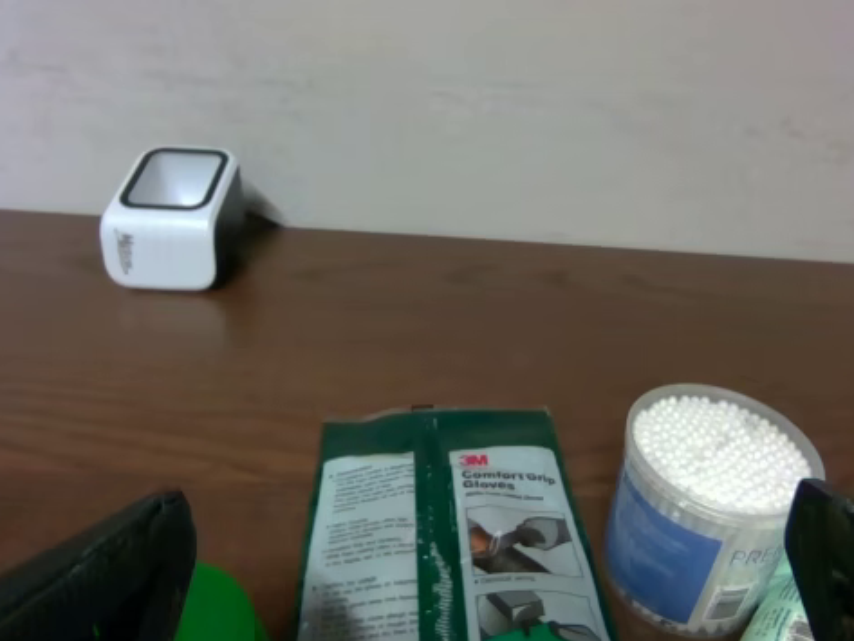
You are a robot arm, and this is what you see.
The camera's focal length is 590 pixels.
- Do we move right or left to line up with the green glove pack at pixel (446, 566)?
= left
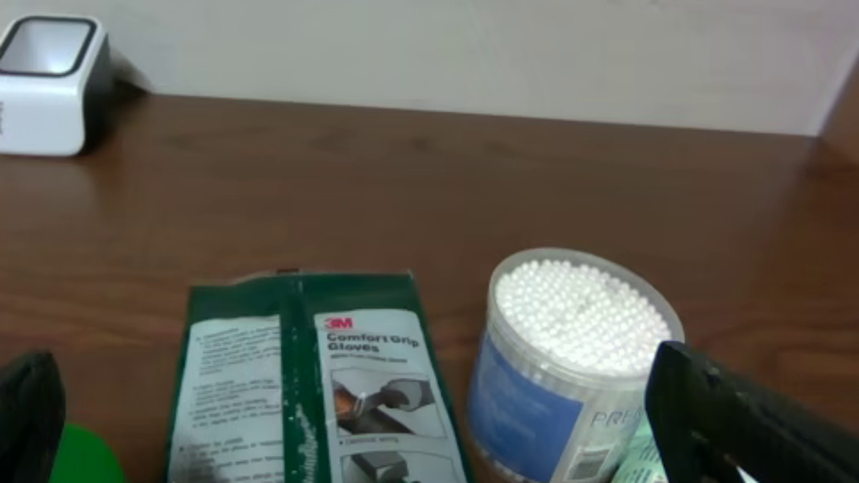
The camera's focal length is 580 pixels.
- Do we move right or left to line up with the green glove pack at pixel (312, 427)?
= left
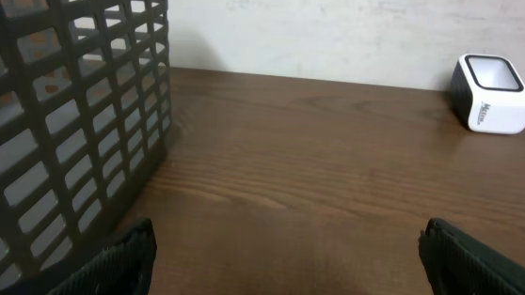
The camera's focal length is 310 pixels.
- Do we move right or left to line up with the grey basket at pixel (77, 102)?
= left
